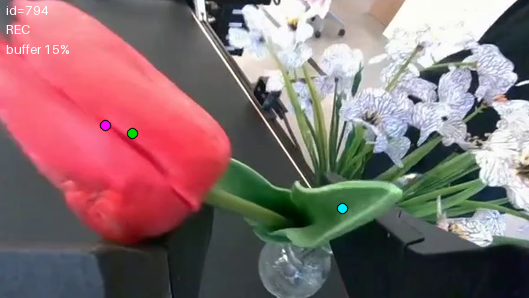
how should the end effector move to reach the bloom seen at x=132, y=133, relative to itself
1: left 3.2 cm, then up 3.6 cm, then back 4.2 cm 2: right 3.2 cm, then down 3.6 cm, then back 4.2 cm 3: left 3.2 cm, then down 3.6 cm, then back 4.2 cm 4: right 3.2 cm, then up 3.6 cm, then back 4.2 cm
1
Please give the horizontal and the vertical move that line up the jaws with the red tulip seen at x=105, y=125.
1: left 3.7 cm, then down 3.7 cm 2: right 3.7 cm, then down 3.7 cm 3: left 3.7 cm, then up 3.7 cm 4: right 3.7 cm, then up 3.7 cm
3
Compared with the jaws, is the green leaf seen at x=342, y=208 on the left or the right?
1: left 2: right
2
